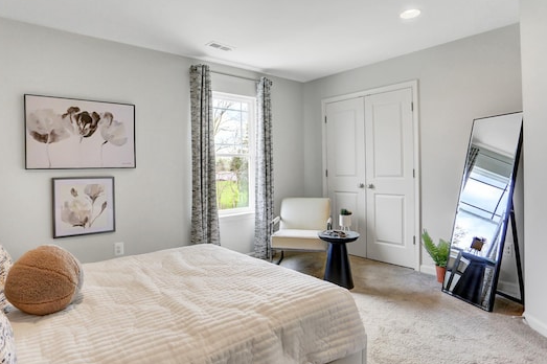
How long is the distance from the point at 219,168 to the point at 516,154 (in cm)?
312

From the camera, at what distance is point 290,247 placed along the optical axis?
3926 millimetres

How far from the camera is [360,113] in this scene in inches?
178

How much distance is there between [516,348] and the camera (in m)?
2.31

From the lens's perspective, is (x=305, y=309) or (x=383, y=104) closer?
(x=305, y=309)

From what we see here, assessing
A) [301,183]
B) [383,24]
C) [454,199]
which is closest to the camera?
[383,24]

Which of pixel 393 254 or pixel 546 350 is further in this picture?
pixel 393 254

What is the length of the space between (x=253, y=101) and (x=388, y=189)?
215cm

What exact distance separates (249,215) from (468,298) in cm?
257

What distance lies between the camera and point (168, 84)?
3.61 meters

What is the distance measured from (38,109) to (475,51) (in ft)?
14.1

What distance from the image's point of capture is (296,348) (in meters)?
1.46

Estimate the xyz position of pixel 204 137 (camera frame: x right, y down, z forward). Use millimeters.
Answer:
(-822, -528, 3792)

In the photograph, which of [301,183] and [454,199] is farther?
[301,183]

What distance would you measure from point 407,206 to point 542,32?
2.18 m

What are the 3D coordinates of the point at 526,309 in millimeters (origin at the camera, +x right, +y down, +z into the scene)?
(1975, 992, 2704)

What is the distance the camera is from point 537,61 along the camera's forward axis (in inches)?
98.5

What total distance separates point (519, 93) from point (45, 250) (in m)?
4.01

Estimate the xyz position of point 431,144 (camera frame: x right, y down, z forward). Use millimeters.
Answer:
(1816, -434, 3870)

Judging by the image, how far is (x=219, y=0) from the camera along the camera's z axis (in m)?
2.52

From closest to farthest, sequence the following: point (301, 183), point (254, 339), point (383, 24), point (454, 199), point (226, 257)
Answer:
point (254, 339)
point (226, 257)
point (383, 24)
point (454, 199)
point (301, 183)

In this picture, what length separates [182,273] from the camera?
78.5 inches

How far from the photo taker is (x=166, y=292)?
166cm
